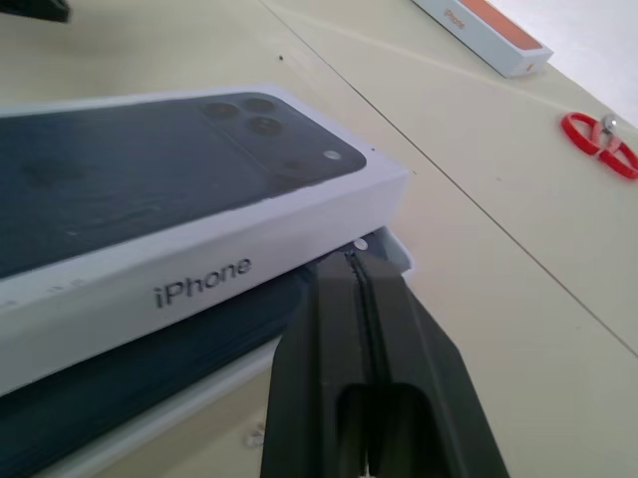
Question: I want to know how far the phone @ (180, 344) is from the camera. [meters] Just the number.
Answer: 0.118

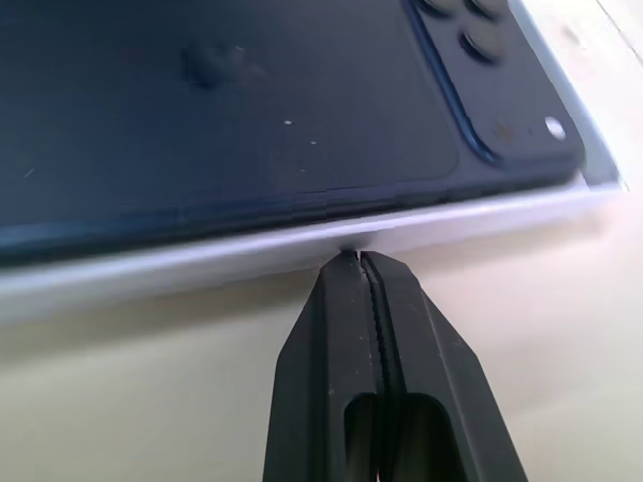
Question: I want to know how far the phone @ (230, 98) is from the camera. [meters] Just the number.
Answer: 0.090

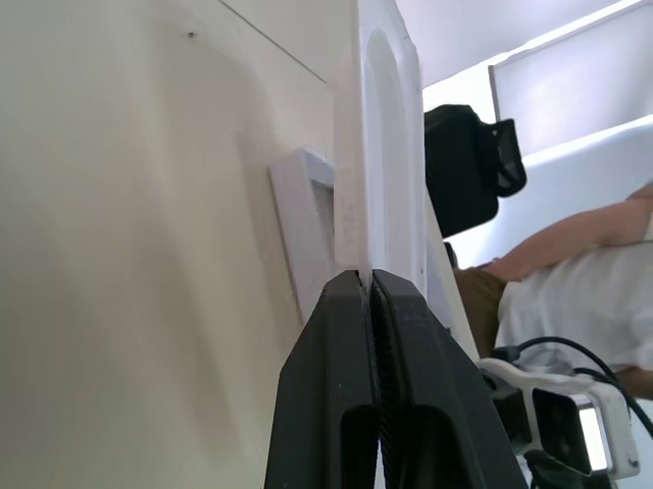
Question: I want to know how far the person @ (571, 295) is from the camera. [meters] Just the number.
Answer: 0.925

